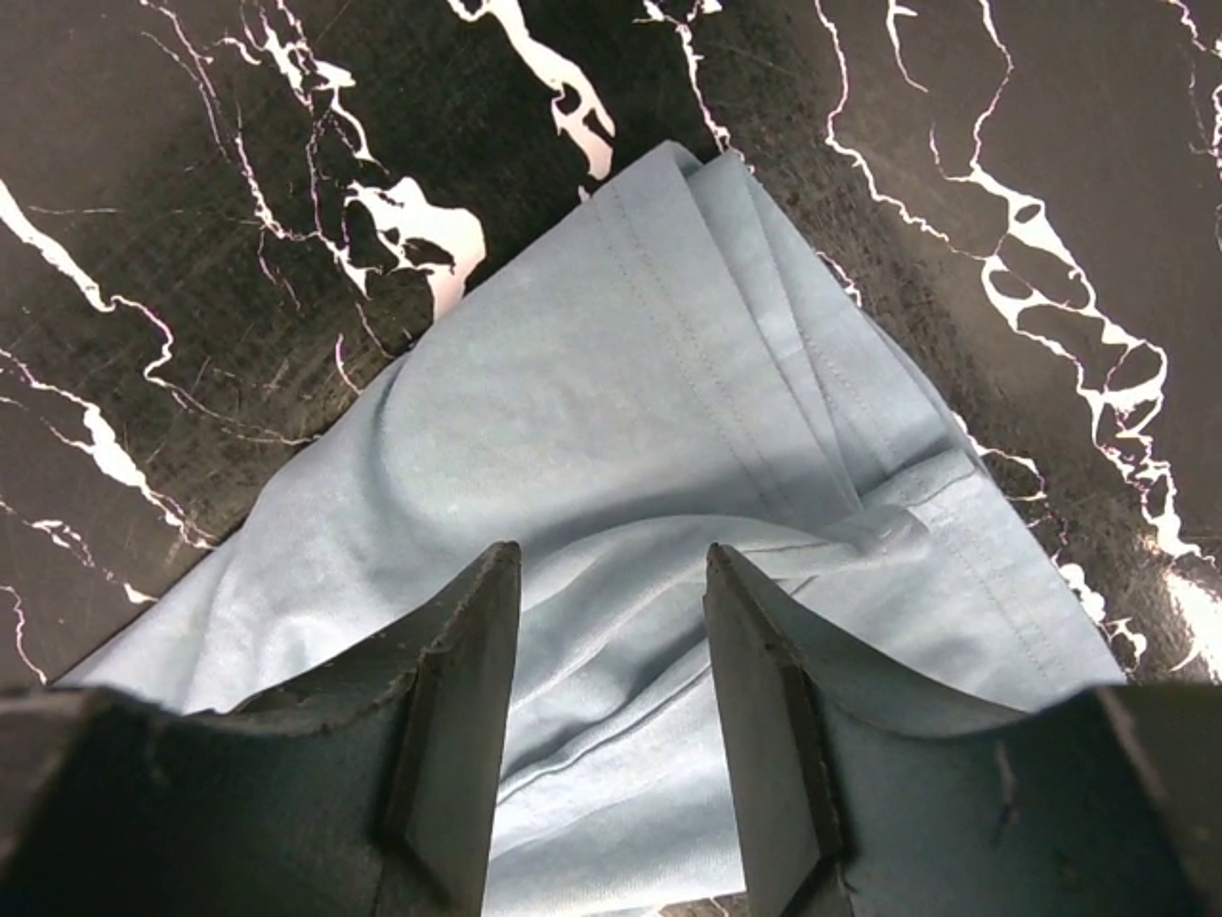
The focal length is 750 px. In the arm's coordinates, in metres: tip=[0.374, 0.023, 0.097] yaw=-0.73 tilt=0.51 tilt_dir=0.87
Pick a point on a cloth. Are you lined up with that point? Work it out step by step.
Cloth: pixel (663, 386)
Going straight down, the gripper lands at: (618, 439)
Error right in the image ≈ 0.014 m
Error up in the image ≈ 0.015 m
Image right, in the arm's axes = (cos(yaw), sin(yaw)) = (cos(-0.73), sin(-0.73)) = (0.745, -0.667)
Image up, in the arm's axes = (-sin(yaw), cos(yaw)) = (0.667, 0.745)
Move = error right · image right + error up · image up = 0.014 · (0.745, -0.667) + 0.015 · (0.667, 0.745) = (0.020, 0.002) m
New position = tip + move = (0.374, 0.023) + (0.020, 0.002) = (0.394, 0.025) m
Distance to move = √(0.020² + 0.002²) = 0.02010 m
Lined up (within 0.02 m)? 0.02010 ≥ 0.02, so no
